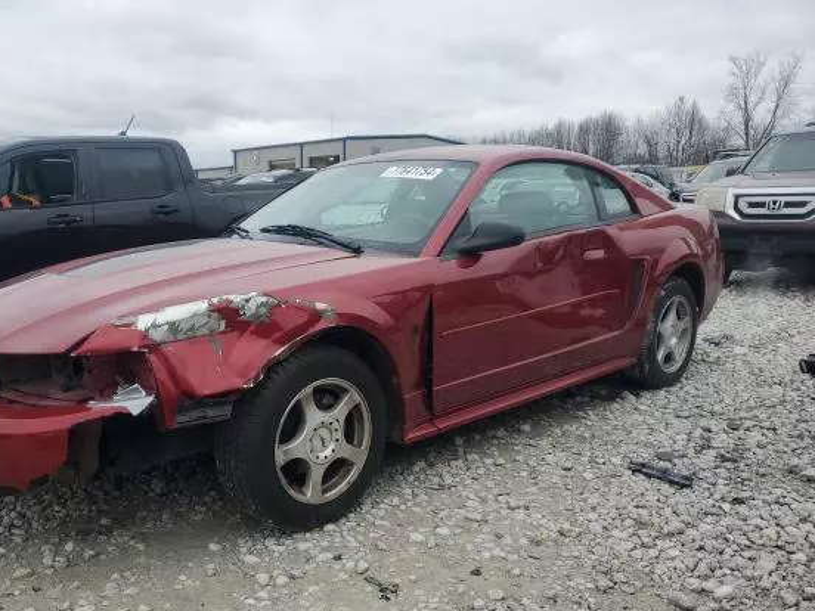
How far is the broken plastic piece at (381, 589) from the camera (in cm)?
276.0
